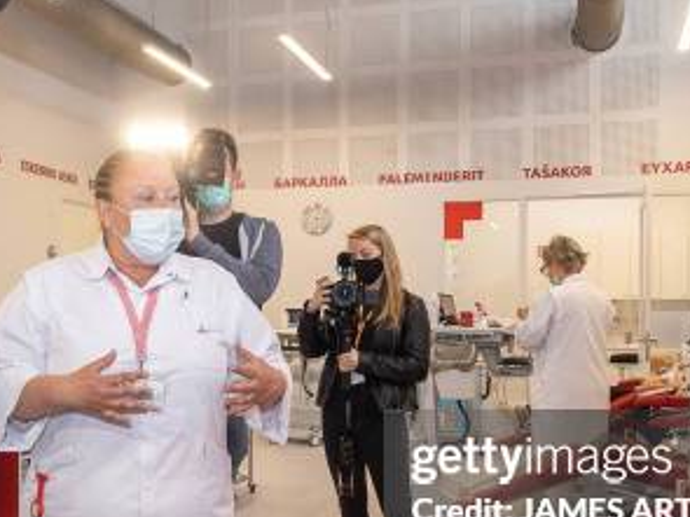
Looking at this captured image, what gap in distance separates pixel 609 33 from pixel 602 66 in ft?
2.15

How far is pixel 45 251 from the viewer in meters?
9.65

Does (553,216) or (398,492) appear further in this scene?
(553,216)

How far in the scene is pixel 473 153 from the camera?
1074 cm

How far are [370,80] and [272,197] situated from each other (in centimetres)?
172

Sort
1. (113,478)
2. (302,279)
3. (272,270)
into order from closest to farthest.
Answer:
1. (113,478)
2. (272,270)
3. (302,279)

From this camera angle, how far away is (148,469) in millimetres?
1773

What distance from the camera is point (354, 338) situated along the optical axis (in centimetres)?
366

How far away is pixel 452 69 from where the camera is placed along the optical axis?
426 inches

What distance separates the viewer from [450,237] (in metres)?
10.8

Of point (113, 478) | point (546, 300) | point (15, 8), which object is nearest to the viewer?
point (113, 478)

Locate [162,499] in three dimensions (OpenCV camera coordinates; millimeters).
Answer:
(-347, 458, 1769)

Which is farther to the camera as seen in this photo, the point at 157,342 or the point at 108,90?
the point at 108,90

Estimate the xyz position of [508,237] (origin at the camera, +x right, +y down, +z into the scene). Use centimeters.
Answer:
(181, -22, 1094)

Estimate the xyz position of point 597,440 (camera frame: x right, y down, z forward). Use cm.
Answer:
(132, 96, 512)

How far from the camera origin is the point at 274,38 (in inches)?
443

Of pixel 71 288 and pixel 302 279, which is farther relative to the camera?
pixel 302 279

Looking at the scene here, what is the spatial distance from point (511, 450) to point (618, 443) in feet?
2.16

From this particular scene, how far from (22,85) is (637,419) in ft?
22.2

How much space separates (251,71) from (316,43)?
33.0 inches

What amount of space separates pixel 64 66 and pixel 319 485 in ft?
19.1

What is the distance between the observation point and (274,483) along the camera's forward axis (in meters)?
6.67

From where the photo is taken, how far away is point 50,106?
983 cm
